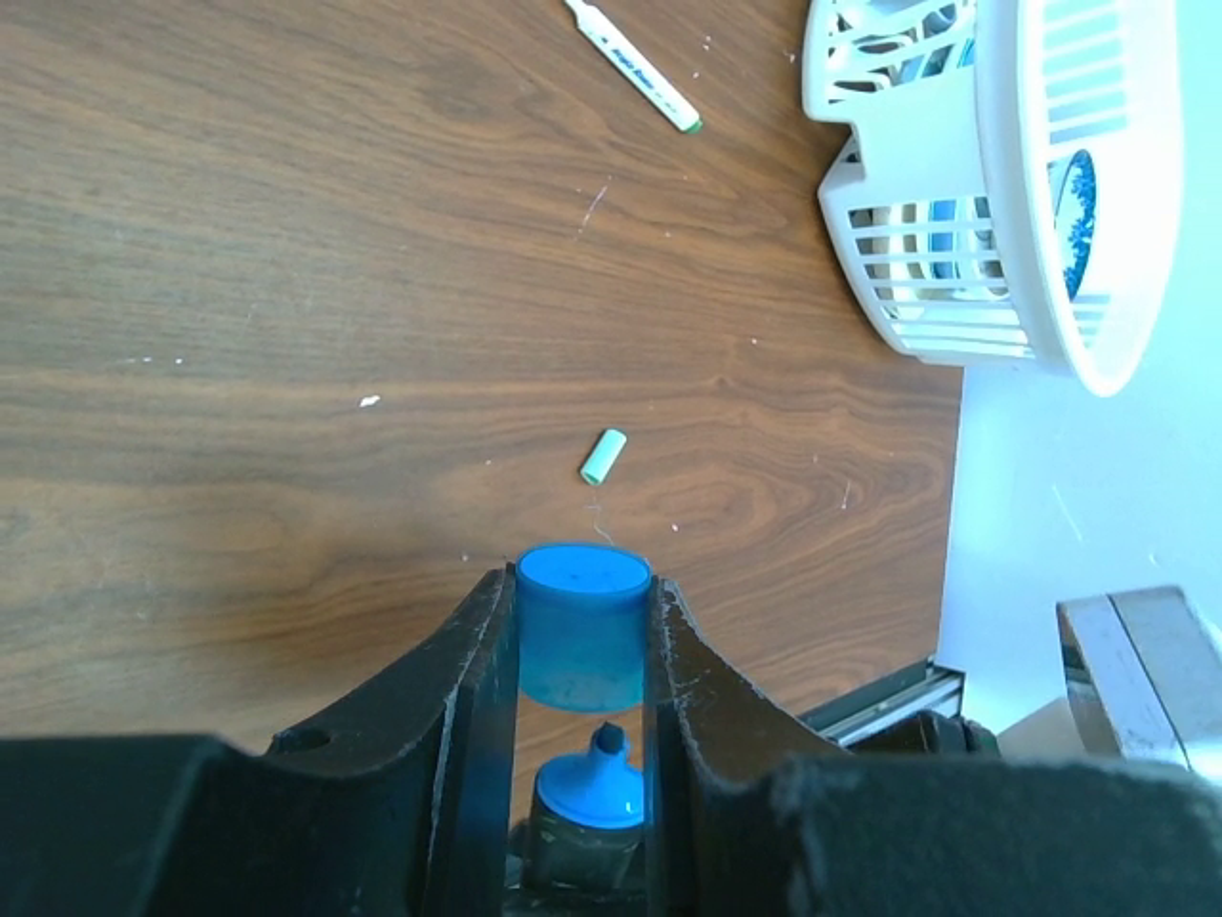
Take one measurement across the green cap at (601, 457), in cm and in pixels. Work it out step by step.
True size ≈ 3.2 cm
Edge pixels: (588, 480), (618, 431)
Apparent size = √((618 - 588)² + (480 - 431)²) = 57 px
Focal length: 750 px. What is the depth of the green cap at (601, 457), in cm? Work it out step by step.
Depth = focal length · true size / apparent size = 750 · 3.2 / 57 = 42.1 cm
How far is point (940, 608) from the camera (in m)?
0.778
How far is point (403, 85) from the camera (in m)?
0.312
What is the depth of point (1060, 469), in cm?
75.7
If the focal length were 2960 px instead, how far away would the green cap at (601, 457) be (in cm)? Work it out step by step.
Depth = focal length · true size / apparent size = 2960 · 3.2 / 57 = 166.2 cm
